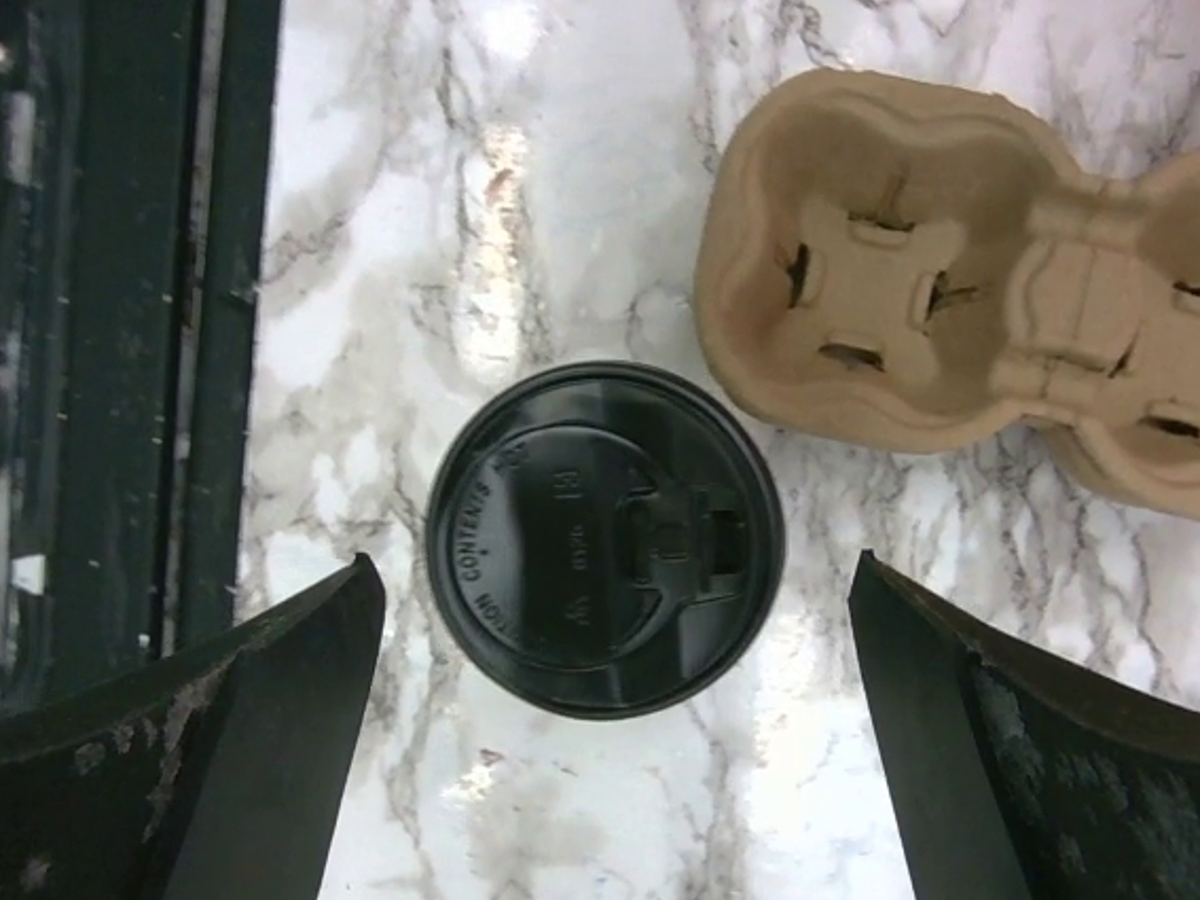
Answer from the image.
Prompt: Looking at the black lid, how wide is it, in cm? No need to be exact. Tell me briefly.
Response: The real-world width of the black lid is close to 9 centimeters.

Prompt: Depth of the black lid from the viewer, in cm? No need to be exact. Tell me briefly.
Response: The camera sees the black lid at a depth of 20 centimeters.

